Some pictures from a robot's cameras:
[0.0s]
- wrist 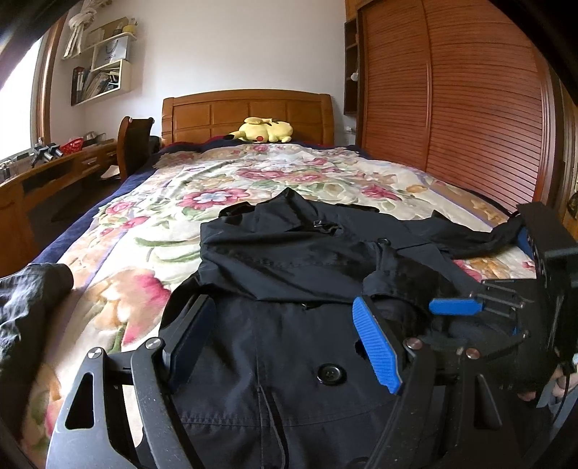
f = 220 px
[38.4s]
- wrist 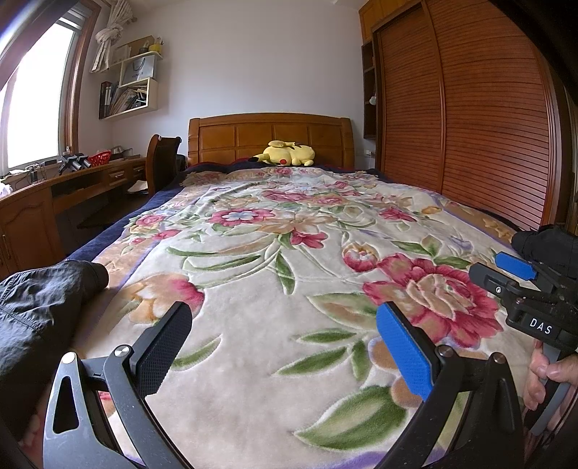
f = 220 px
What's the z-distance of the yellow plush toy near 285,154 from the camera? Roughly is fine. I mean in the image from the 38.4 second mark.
Approximately 148cm.
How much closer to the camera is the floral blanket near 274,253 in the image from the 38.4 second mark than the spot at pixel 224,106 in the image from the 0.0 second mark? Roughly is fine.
99cm.
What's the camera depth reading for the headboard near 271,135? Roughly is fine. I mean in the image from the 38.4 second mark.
Approximately 161cm.
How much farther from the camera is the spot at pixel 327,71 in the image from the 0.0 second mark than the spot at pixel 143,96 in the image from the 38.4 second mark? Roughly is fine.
25cm.
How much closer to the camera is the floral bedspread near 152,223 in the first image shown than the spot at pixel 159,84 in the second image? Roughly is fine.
88cm.
